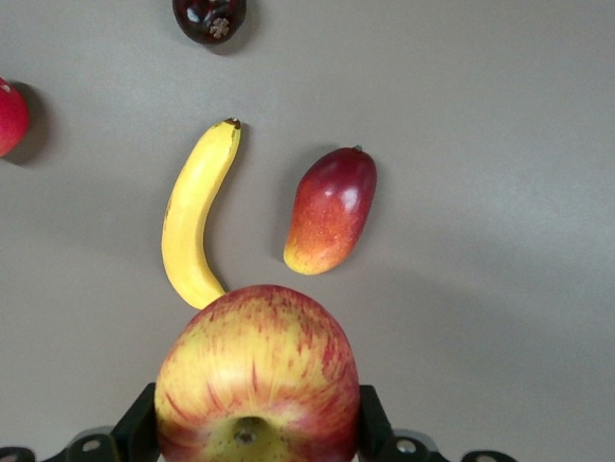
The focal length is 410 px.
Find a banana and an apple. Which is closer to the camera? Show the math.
Banana: pixel (203, 172), depth ≈ 36.6 cm
Apple: pixel (257, 397), depth ≈ 11.8 cm
Depths: 11.8 < 36.6
Closer: apple
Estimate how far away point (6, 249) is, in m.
0.442
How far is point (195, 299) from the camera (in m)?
0.401
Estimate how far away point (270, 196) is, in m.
0.404
